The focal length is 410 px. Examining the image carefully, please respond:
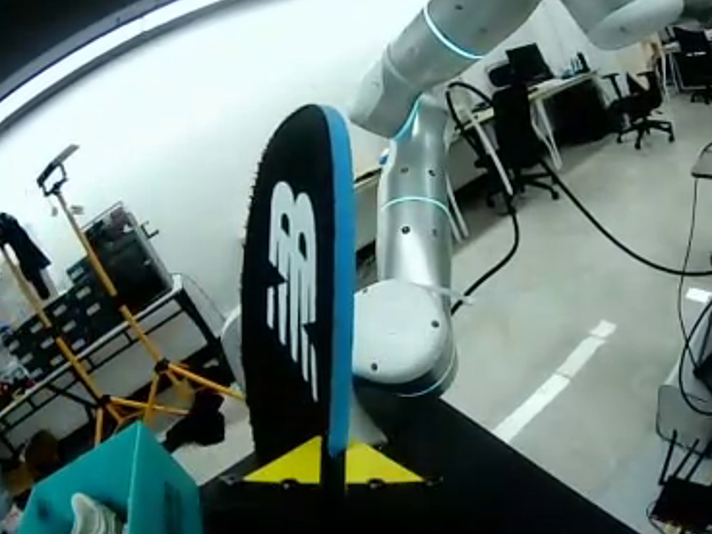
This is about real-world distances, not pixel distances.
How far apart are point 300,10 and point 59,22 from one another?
190.8 centimetres

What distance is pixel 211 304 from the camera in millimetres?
2988

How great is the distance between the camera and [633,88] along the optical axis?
10.276ft

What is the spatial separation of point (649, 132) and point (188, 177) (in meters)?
4.383

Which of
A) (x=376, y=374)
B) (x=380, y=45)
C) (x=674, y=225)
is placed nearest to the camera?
(x=376, y=374)

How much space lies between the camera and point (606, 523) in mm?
277

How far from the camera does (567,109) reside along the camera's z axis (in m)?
3.878

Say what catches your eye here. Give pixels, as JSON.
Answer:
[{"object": "insole", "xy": [296, 285]}]

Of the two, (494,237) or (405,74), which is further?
(494,237)

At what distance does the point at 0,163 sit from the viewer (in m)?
2.128

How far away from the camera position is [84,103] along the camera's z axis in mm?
2342

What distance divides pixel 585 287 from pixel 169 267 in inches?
106.87

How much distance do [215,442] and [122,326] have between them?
100.5cm

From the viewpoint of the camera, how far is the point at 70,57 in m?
1.920

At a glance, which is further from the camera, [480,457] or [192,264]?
[192,264]

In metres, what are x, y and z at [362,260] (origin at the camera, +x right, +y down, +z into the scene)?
(0.058, -0.059, 3.448)

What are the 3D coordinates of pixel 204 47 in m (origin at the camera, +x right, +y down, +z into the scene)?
(-1.123, -1.694, 2.625)

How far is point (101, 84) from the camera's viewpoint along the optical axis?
7.778 feet
